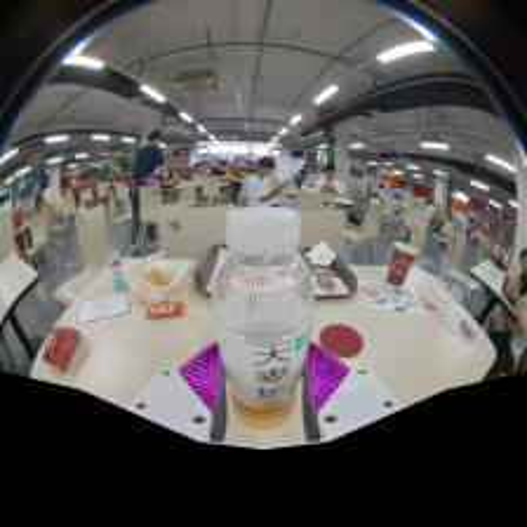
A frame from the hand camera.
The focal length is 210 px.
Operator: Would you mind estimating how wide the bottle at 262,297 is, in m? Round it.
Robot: Approximately 0.05 m.
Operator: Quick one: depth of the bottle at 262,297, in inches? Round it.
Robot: Approximately 4 in.
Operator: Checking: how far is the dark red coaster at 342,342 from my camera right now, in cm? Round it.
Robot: Approximately 35 cm.
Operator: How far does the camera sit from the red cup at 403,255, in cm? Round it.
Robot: Approximately 51 cm.
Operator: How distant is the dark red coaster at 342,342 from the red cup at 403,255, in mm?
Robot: Approximately 355 mm.
